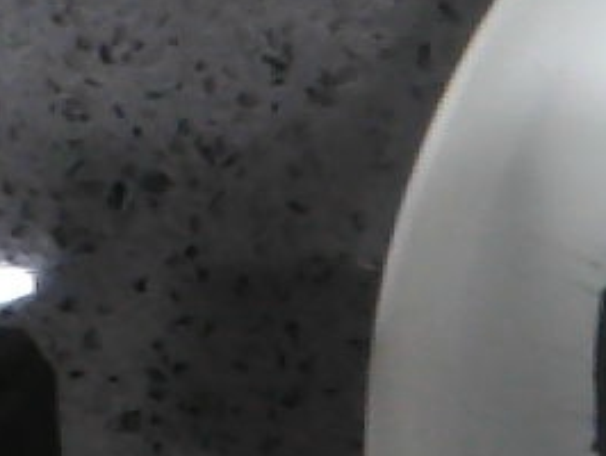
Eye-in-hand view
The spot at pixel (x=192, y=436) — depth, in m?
0.143 m
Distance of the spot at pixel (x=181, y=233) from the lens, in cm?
14.0 cm
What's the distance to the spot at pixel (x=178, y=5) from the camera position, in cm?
13.7 cm
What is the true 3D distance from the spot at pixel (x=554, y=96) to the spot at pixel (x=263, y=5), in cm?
3.7 cm
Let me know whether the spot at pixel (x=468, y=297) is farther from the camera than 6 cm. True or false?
True
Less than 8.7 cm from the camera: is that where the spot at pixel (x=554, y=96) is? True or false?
False
